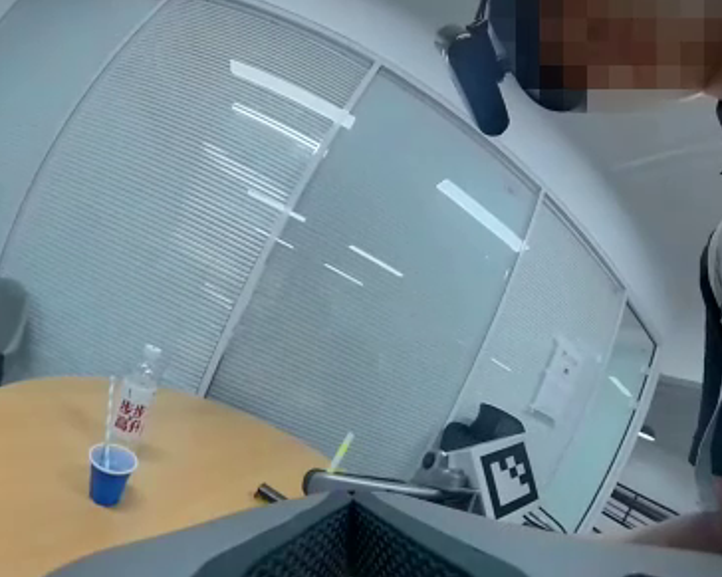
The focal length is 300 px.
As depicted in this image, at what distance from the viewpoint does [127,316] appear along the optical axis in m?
0.974

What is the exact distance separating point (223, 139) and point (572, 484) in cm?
305.0

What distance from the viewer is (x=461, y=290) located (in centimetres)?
140.4

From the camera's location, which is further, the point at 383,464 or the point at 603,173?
the point at 603,173

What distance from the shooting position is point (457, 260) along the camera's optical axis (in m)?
1.404

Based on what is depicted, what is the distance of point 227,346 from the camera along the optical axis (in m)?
1.077

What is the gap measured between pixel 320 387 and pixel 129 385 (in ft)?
2.747

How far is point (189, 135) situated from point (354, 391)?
1269mm

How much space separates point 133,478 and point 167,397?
44.4cm

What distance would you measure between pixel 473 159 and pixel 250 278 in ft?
3.982

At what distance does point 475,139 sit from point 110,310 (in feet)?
6.031

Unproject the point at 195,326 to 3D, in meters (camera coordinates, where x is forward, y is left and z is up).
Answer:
(1.050, 0.634, -0.129)

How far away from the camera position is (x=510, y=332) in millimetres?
1497

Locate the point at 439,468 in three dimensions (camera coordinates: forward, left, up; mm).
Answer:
(231, -72, -158)

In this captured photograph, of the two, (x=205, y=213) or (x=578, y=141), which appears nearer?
(x=205, y=213)

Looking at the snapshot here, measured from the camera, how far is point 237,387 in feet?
3.538

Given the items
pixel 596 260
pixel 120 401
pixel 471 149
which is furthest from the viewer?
pixel 596 260

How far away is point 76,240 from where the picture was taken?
0.925 m

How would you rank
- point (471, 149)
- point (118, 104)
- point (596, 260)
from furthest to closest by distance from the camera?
point (596, 260) → point (471, 149) → point (118, 104)

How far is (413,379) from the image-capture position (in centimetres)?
131.1

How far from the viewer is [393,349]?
1285 millimetres

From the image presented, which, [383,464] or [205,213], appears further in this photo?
[383,464]

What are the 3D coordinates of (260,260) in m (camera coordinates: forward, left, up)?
(1.132, 0.384, 0.114)
